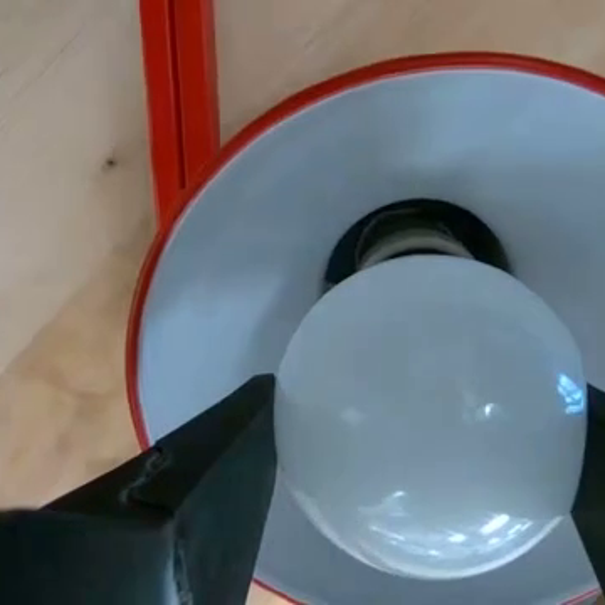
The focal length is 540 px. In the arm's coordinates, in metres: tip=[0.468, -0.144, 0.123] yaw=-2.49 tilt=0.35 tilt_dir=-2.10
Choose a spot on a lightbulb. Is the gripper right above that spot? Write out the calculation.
Lightbulb: at (431, 419)
Going straight down, the gripper lands at: (416, 396)
Error right in the image ~ -0.006 m (measured parallel to the ground, though from here the point appears right of the landing spot)
Error up in the image ~ 0.005 m (measured parallel to the ground, though from here the point appears below the landing spot)
Image right, in the arm's axes = (cos(yaw), sin(yaw)) = (cos(-2.49), sin(-2.49)) = (-0.795, -0.606)
Image up, in the arm's axes = (-sin(yaw), cos(yaw)) = (0.606, -0.795)
Move = error right * image right + error up * image up = -0.006 * (-0.795, -0.606) + 0.005 * (0.606, -0.795) = (0.008, 0.000) m
Goal = tip + move = (0.468, -0.144) + (0.008, 0.000) = (0.476, -0.144) m
Length of the move = sqrt(0.008**2 + 0.000**2) = 0.008 m
Lined up (within 0.02 m)? 0.008 < 0.02, so yes
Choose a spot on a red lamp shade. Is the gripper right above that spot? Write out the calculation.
Red lamp shade: at (451, 194)
Going straight down, the gripper lands at: (416, 396)
Error right in the image ~ 0.005 m
Error up in the image ~ 0.040 m
Image right, in the arm's axes = (cos(yaw), sin(yaw)) = (cos(-2.49), sin(-2.49)) = (-0.795, -0.606)
Image up, in the arm's axes = (-sin(yaw), cos(yaw)) = (0.606, -0.795)
Move = error right * image right + error up * image up = 0.005 * (-0.795, -0.606) + 0.040 * (0.606, -0.795) = (0.020, -0.035) m
Goal = tip + move = (0.468, -0.144) + (0.020, -0.035) = (0.488, -0.179) m
Length of the move = sqrt(0.020**2 + (-0.035)**2) = 0.040 m
Lined up (within 0.02 m)? 0.040 >= 0.02, so no
